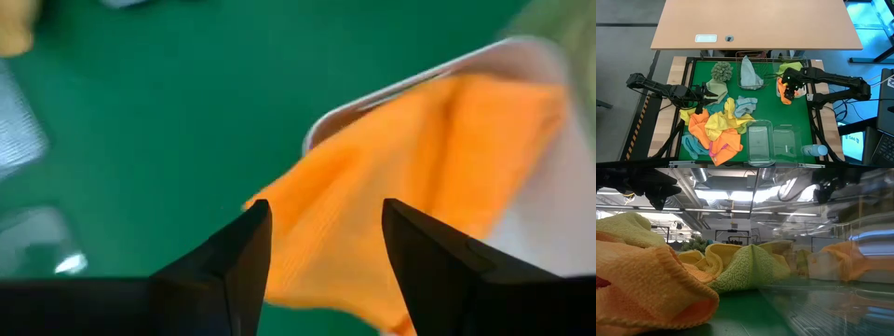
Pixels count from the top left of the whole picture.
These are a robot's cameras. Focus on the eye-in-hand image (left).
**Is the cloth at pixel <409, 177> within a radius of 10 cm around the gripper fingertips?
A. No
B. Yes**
B

